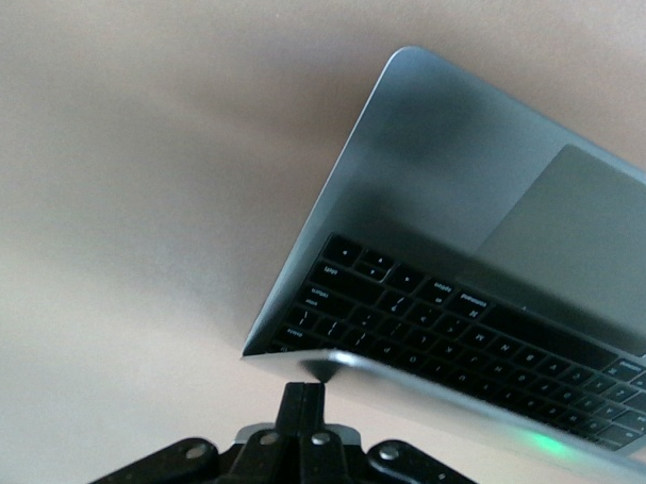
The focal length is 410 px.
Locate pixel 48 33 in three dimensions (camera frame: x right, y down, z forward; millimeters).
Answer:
(-113, -86, 172)

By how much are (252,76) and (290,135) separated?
2.9 centimetres

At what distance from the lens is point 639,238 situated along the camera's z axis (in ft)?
0.651

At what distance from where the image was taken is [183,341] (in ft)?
0.898

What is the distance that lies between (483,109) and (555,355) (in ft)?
0.546

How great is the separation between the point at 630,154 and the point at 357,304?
15.0cm

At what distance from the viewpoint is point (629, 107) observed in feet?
0.553

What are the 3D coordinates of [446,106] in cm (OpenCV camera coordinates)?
(5.1, -5.6, 17.1)

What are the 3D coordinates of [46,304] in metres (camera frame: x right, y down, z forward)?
(-0.177, 0.040, 0.264)

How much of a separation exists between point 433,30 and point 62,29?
149 mm

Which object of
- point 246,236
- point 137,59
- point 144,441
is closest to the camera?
point 137,59

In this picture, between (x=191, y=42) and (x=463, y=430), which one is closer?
(x=191, y=42)

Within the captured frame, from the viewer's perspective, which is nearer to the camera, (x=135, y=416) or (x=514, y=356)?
(x=514, y=356)

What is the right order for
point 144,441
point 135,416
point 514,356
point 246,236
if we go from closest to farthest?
point 246,236 < point 514,356 < point 135,416 < point 144,441

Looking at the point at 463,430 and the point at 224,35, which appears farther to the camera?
the point at 463,430

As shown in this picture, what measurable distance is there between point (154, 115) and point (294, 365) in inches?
6.42

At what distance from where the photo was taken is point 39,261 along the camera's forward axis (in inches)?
9.56

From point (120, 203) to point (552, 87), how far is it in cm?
21.0

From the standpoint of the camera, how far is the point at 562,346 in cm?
24.4

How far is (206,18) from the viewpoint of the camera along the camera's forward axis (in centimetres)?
16.4

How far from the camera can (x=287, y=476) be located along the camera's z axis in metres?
0.116

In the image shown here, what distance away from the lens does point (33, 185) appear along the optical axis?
214 millimetres

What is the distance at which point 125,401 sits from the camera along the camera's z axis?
319mm
